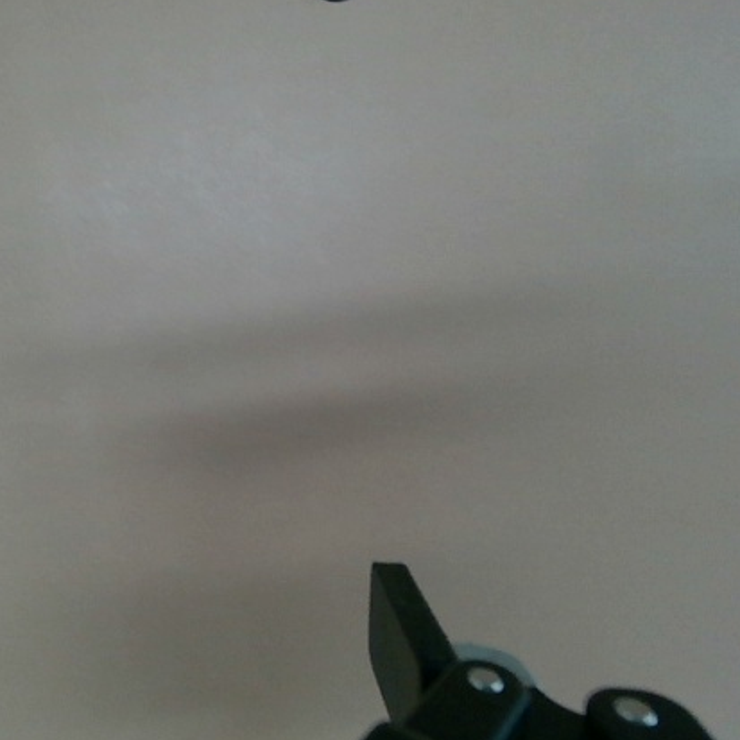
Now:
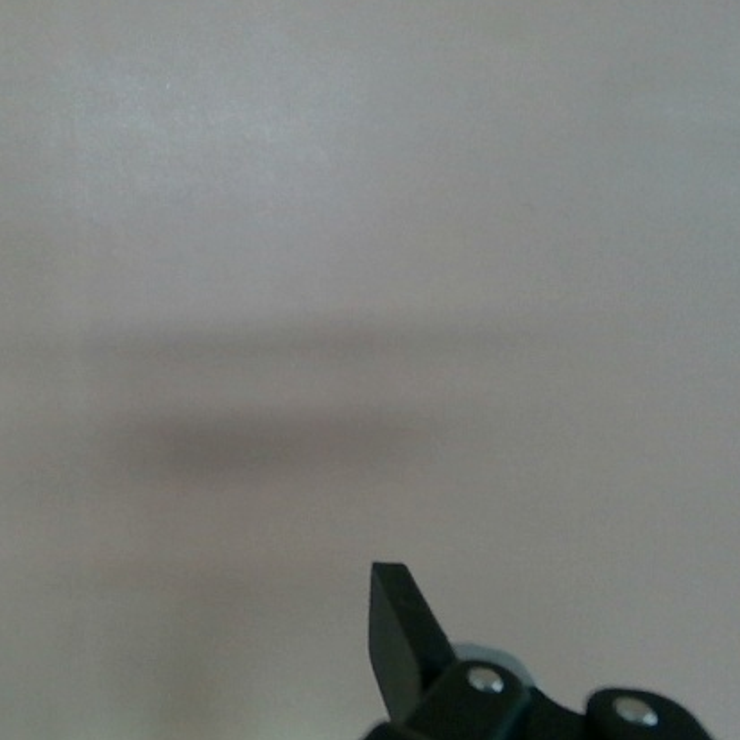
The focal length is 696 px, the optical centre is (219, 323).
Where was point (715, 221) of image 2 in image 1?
[739, 276]
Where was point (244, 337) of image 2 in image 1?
[263, 448]
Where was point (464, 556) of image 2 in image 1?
[520, 649]
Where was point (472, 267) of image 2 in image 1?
[489, 352]
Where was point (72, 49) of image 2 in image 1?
[58, 181]
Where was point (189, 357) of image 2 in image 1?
[209, 474]
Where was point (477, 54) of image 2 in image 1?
[467, 138]
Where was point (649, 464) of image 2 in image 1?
[704, 535]
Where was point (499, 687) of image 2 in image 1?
on the gripper
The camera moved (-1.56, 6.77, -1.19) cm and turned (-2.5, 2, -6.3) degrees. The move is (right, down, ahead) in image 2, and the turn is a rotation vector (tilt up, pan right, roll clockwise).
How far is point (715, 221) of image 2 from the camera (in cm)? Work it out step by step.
In image 1: (739, 276)
Lens distortion: too large to triangulate
Depth ~ 56.5 cm
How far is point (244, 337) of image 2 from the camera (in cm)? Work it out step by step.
In image 1: (263, 448)
Lens distortion: small
With the camera's turn undone = (263, 448) rotated by (2.5, -2, 6.3) degrees = (226, 419)
Parallax in y = 419 - 337 = 82 px
Pixels from centre = 419 - 323 = 96 px
Depth = (focal length * move down - pixels from centre * move ahead) / parallax = (696 * 6.77 - 96 * (-1.19)) / 82 = (4711.92 - (-114.24)) / 82 = 4826.16 / 82 = 58.9 cm
